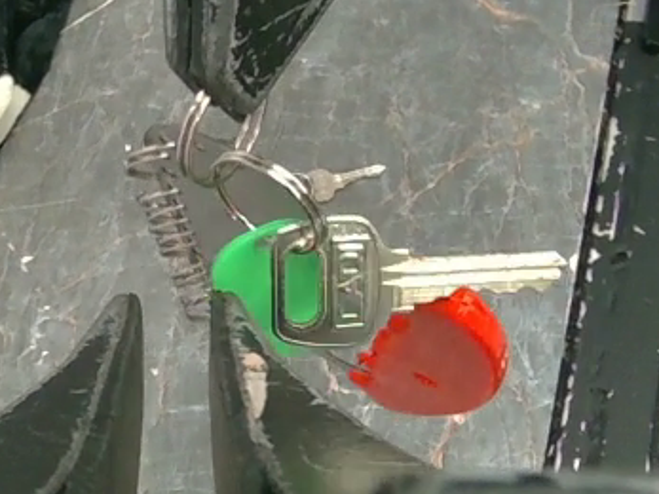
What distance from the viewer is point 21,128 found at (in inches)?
22.89

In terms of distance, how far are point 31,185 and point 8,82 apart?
0.247 ft

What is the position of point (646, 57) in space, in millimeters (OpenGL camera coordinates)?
(190, 117, -538)

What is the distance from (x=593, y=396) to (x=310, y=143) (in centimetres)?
22.4

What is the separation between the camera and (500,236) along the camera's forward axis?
0.49m

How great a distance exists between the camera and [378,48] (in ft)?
1.88

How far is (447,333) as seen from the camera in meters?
0.16

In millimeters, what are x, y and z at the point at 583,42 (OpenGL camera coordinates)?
(158, 131, -551)

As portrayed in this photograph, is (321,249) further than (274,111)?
No

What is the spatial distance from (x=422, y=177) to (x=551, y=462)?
0.586 ft

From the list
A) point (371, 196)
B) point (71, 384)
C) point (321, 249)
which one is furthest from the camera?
point (371, 196)

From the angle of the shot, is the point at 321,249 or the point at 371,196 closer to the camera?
the point at 321,249

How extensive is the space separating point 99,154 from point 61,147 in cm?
3.3

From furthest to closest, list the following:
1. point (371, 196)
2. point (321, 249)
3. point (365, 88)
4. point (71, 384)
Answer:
1. point (365, 88)
2. point (371, 196)
3. point (321, 249)
4. point (71, 384)

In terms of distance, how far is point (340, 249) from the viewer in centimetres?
15.2

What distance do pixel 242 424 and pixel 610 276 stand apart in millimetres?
412

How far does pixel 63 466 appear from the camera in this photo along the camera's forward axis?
74mm

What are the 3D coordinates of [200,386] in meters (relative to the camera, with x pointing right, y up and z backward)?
(-0.075, -0.079, -0.467)

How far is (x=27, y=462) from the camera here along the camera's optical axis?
74 millimetres

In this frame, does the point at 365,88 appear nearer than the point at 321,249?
No

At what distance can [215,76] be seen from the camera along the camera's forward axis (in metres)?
0.12

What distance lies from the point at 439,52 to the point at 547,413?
24.9cm

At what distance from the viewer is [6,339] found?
0.50 metres
